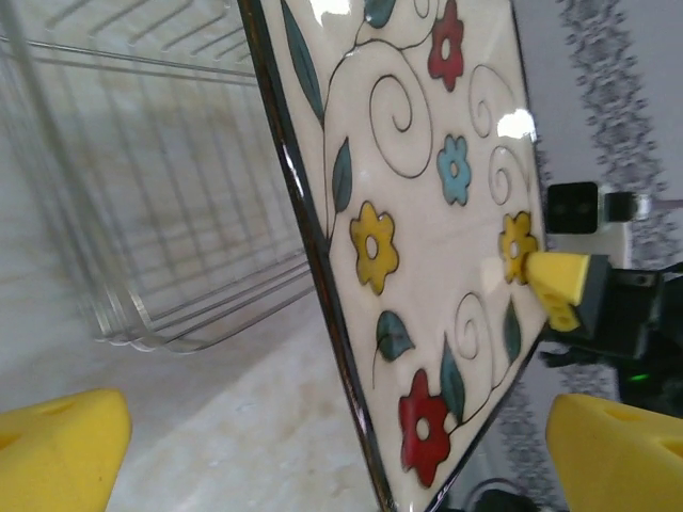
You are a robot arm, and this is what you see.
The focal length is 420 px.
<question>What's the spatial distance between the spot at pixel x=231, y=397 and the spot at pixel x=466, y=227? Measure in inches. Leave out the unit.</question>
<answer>10.1</answer>
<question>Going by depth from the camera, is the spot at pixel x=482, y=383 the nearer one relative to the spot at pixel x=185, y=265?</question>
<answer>yes</answer>
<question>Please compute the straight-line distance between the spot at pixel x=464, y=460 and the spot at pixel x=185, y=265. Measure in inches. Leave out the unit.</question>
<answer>10.4</answer>
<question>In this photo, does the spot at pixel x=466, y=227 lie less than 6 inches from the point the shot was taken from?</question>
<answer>no</answer>
